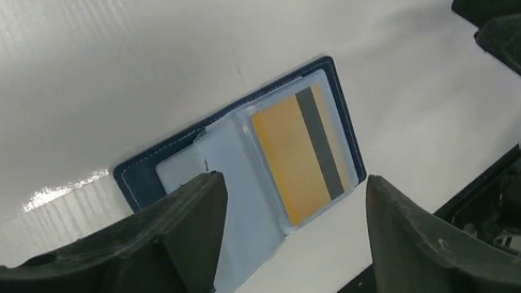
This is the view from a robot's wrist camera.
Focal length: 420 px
Is the gripper pointing at the gold credit card tightly enough, meaning within 0.04 metres? Reply YES or NO.
Answer: NO
How far does the hand have to reach forward to get level with the gold credit card in metres? Just the number.
Answer: 0.096
